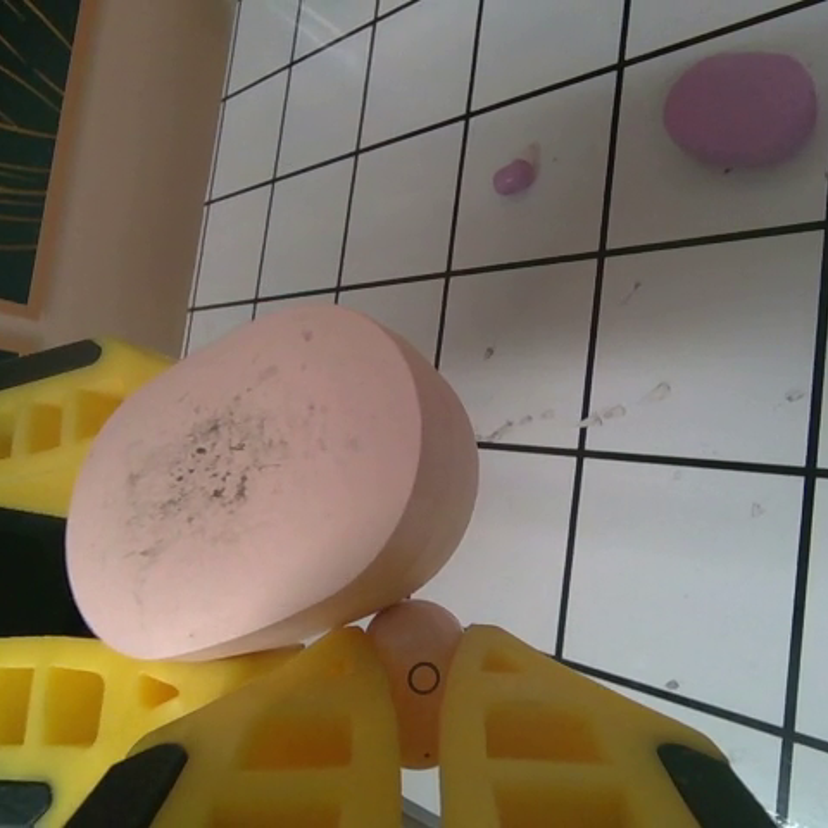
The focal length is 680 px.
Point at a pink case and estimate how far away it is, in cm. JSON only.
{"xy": [266, 490], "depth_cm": 7.9}
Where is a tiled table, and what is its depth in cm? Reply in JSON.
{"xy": [715, 571], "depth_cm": 28.2}
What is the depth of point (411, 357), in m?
0.082
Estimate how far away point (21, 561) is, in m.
0.146
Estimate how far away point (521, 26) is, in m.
0.395
